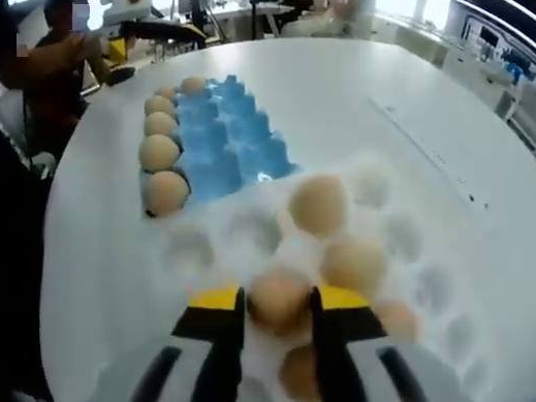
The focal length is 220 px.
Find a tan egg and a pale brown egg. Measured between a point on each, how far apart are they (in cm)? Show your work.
Tan egg: at (318, 204), depth ≈ 14.6 cm
Pale brown egg: at (354, 261), depth ≈ 12.2 cm
Offset across the image ≈ 4.0 cm
Depth offset = 14.6 − 12.2 = 2.4 cm
Total distance = √(offset across the image² + depth offset²) = √(4.0² + 2.4²) = 4.7 cm
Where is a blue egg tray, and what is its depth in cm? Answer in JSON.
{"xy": [224, 136], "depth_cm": 21.4}
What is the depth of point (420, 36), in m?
1.928
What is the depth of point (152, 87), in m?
0.375
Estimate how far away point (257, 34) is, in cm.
163.8
